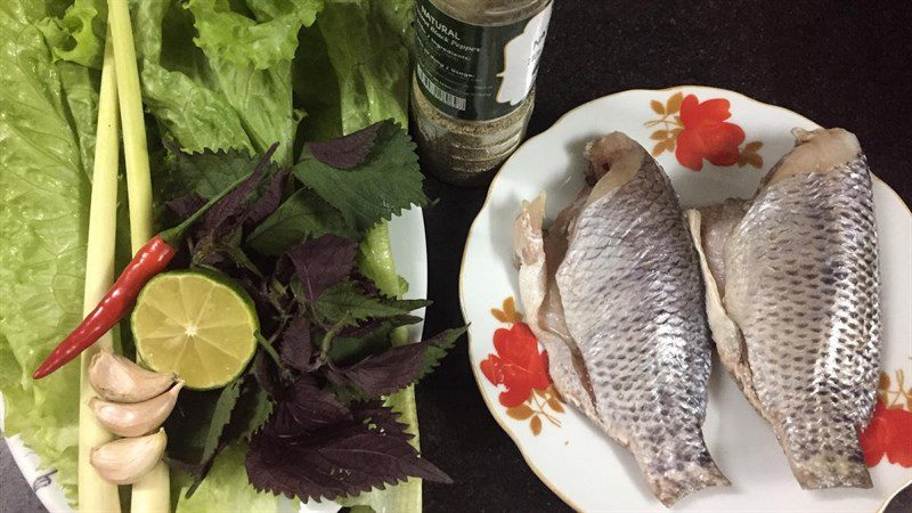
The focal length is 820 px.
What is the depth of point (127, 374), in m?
0.278
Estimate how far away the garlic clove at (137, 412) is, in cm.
27.7
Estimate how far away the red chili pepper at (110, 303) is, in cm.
28.8
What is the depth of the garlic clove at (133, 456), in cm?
27.9
